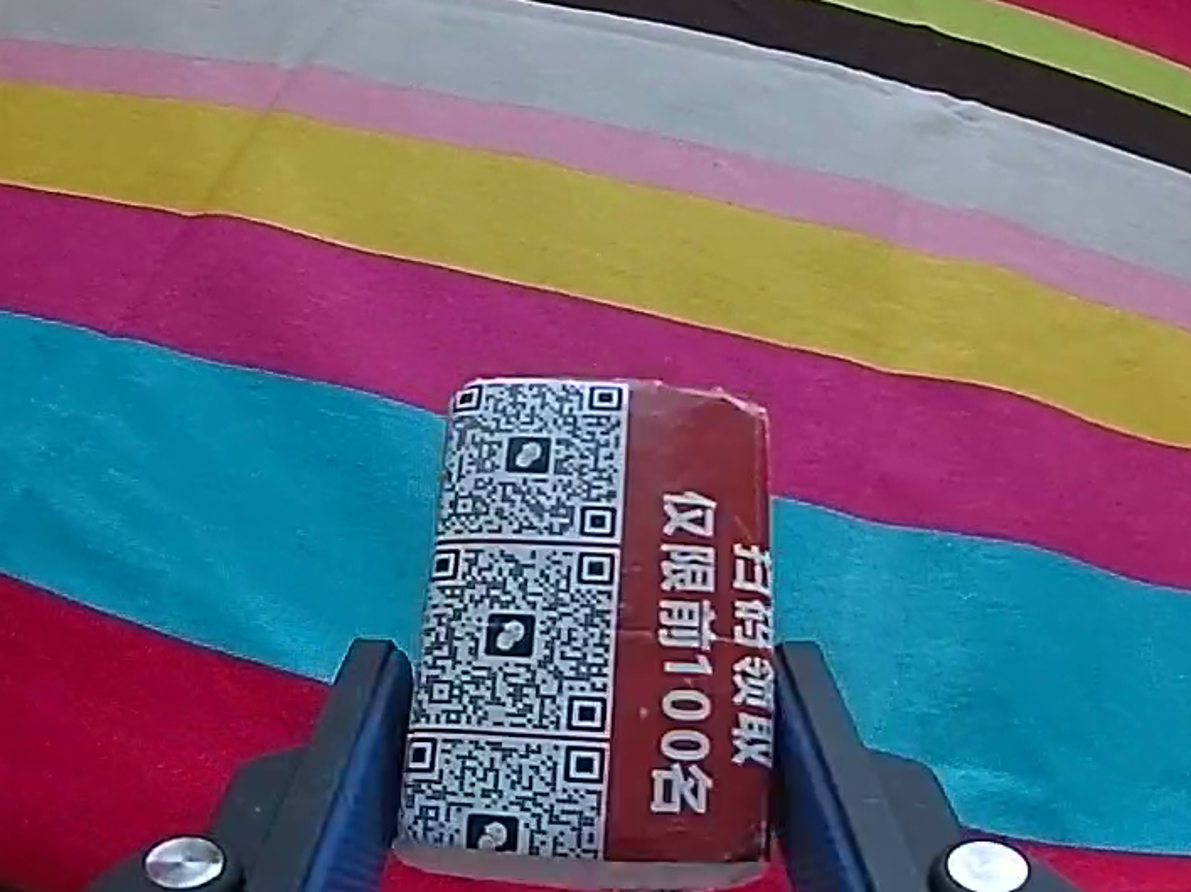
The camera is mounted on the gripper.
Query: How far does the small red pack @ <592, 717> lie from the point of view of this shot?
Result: 101 millimetres
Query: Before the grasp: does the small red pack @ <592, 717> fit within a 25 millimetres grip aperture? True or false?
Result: False
